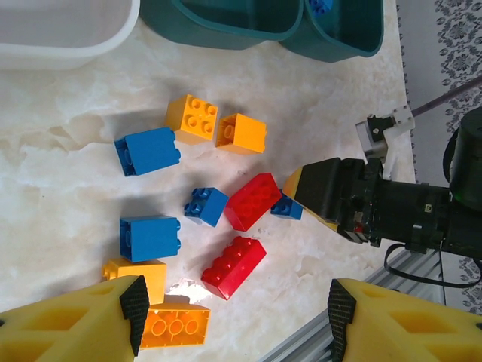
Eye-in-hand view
Copying the photo's arrangement of the blue brick located at (147,151) and the red lego located at (233,267) onto a shelf, which side would the blue brick located at (147,151) occupy, right or left?
a) right
b) left
b
Were the wrist camera rolled upside down about its lens axis, would the red lego located at (233,267) show up to the left or right of the blue brick located at (147,151)?
a) right
b) left
b
